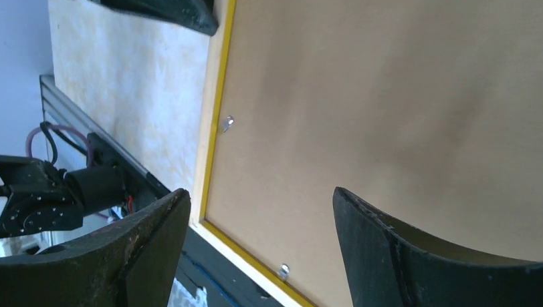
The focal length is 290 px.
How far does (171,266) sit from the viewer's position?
0.393 ft

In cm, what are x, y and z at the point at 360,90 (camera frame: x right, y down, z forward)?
(5.6, -3.9, 18.1)

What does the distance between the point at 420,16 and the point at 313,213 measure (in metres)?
0.14

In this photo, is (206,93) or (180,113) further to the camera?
(180,113)

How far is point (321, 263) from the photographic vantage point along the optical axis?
22.6 cm

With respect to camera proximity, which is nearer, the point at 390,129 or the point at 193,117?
the point at 390,129

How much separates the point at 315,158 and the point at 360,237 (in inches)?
4.15

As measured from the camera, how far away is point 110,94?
15.38 inches

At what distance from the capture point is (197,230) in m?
0.30

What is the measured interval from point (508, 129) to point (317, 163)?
0.11 metres

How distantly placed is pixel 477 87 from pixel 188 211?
16.0cm

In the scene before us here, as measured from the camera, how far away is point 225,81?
242 mm

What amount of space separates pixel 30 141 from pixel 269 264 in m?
0.39

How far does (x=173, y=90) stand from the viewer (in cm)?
30.5

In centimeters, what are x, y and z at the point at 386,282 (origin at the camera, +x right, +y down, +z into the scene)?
(3.4, 3.8, 8.5)

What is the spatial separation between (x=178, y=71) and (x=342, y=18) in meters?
0.18

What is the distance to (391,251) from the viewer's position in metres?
0.08

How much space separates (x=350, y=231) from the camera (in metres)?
0.12

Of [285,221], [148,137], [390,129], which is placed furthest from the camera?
[148,137]

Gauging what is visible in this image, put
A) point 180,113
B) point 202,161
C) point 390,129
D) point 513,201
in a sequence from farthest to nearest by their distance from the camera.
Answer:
point 180,113 → point 202,161 → point 390,129 → point 513,201

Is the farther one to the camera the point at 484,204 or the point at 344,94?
the point at 344,94

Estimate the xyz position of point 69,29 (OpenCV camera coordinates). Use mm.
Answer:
(-301, -185, 423)

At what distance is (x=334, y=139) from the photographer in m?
0.20
